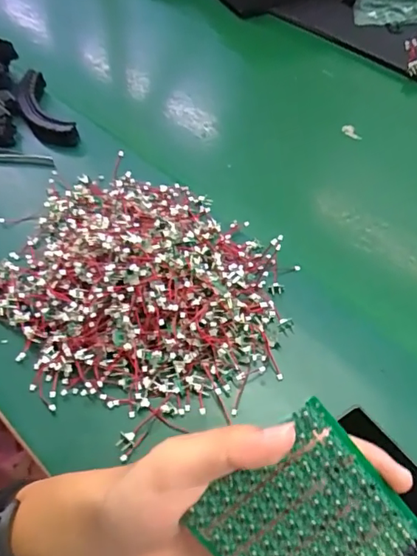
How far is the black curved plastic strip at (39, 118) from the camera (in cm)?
61.7
